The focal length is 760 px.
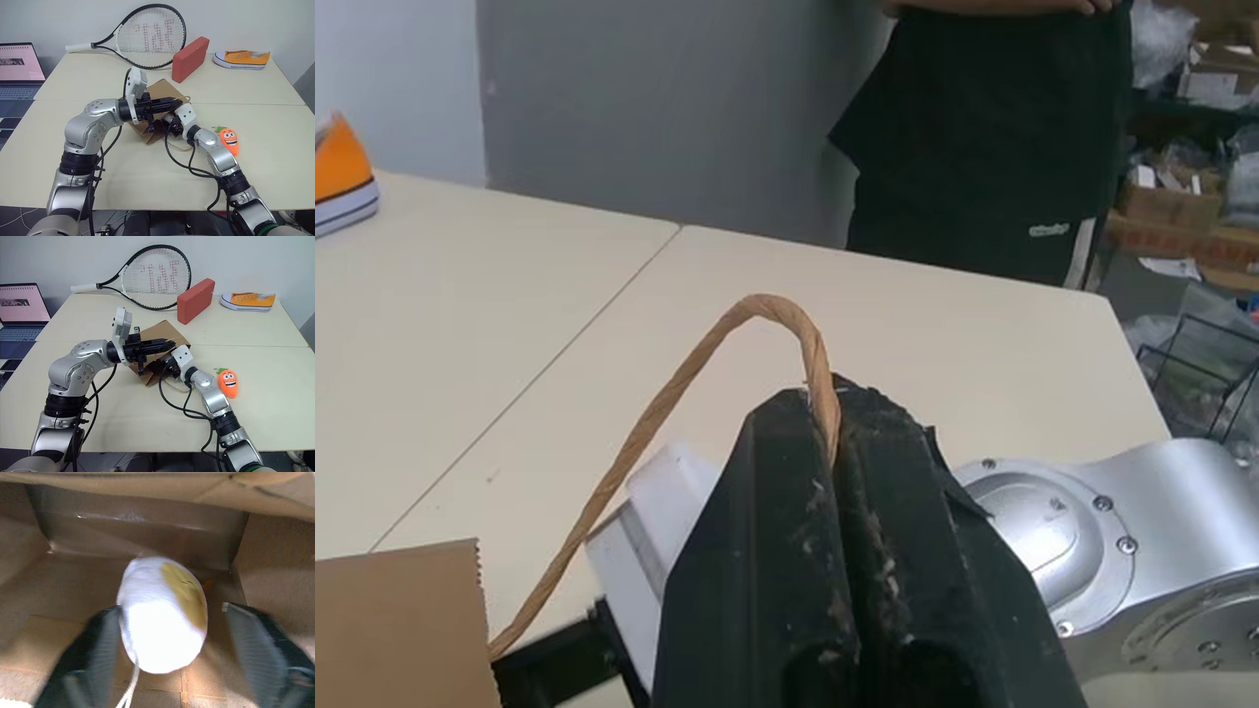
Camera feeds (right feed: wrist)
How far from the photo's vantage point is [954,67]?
0.943 m

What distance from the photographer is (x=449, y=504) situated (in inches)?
13.28

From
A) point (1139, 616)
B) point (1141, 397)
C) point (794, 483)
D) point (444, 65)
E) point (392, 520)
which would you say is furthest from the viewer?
point (444, 65)

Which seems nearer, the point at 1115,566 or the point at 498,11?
the point at 1115,566

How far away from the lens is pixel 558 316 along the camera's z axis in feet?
1.649

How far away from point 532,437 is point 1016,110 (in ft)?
2.561

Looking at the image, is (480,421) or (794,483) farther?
(480,421)

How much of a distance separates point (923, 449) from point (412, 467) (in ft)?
1.134

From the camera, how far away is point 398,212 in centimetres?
62.4

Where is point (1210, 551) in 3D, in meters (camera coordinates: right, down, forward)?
(0.112, 0.053, 0.203)

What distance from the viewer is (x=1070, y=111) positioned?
0.949 meters

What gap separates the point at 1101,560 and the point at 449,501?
0.275 meters

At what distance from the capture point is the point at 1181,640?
0.697 feet

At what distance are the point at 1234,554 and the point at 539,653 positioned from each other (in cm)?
17.8

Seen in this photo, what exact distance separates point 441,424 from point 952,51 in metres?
0.789

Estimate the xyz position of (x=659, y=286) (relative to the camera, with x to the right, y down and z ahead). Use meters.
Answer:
(-0.095, -0.050, 0.560)

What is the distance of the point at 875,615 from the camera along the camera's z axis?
0.199 feet

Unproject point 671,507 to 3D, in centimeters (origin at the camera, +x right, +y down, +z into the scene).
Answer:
(-2.4, 3.2, 15.5)

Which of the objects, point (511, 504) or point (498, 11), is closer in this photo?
point (511, 504)

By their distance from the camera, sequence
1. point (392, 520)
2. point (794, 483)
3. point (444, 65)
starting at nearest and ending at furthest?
point (794, 483) < point (392, 520) < point (444, 65)

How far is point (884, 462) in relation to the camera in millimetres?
73

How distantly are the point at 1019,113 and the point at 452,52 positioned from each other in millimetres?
685

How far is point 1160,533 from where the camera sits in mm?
209
